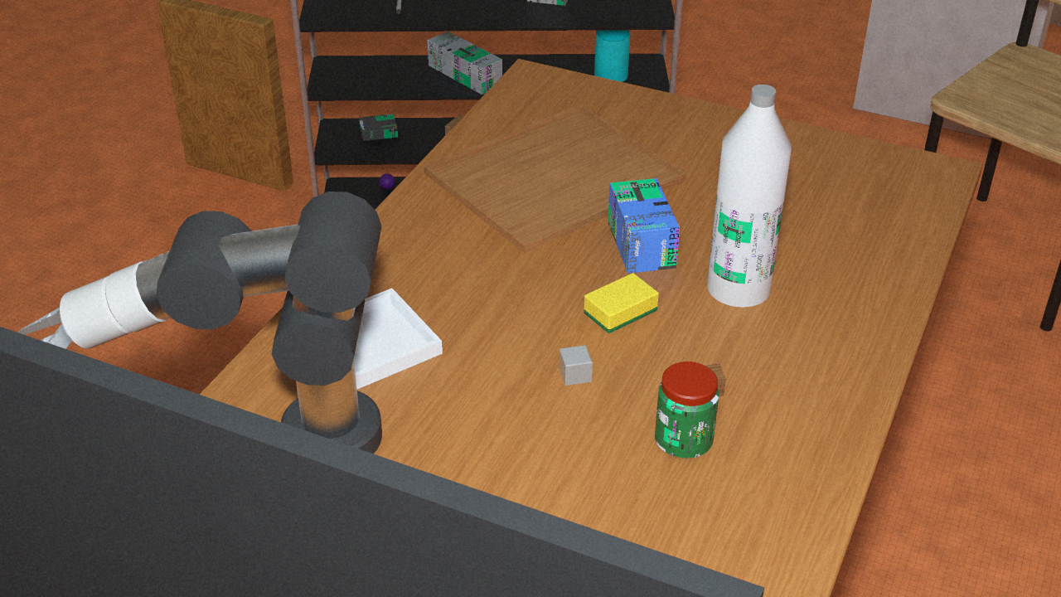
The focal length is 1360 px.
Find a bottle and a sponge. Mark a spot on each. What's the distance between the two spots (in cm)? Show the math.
Bottle: at (749, 204), depth ≈ 174.5 cm
Sponge: at (621, 303), depth ≈ 180.5 cm
Difference in the image plane ≈ 20.5 cm
Depth difference = 180.5 − 174.5 = 6.0 cm
Straight-line distance = √(difference in the image plane² + depth difference²) = √(20.5² + 6.0²) = 21.4 cm
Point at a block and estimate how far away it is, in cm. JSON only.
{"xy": [575, 365], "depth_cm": 170.4}
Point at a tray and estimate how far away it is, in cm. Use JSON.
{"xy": [390, 339], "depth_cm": 178.9}
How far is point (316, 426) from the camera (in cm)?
158.9
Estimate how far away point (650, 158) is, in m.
2.133
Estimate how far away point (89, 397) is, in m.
0.897
